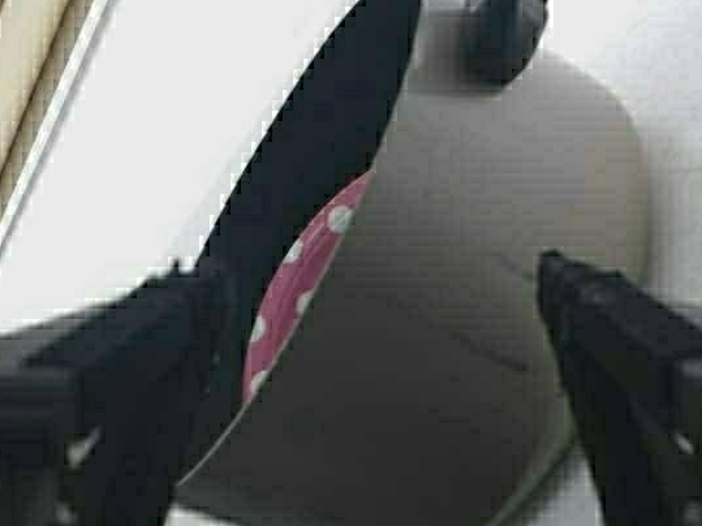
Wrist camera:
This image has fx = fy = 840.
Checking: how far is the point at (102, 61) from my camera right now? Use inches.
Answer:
About 33.7 in from the camera.
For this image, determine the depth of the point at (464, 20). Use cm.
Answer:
The depth is 29.5 cm.
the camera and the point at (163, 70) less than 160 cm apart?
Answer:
yep
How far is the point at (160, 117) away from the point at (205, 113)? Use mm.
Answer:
Estimated: 56 mm.
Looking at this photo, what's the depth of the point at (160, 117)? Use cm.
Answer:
89.8 cm from the camera.
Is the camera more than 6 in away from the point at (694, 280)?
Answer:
yep
